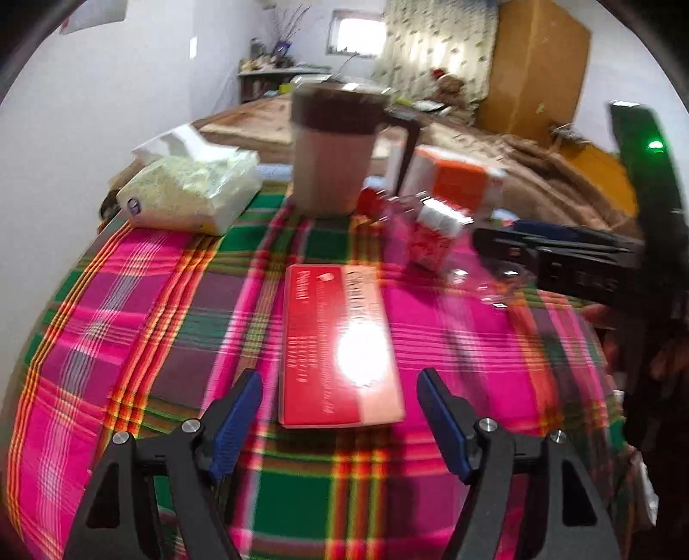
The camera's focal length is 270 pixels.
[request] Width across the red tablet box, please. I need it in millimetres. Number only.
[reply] 58
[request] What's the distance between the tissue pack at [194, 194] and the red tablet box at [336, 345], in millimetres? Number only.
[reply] 168
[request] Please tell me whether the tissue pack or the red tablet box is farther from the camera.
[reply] tissue pack
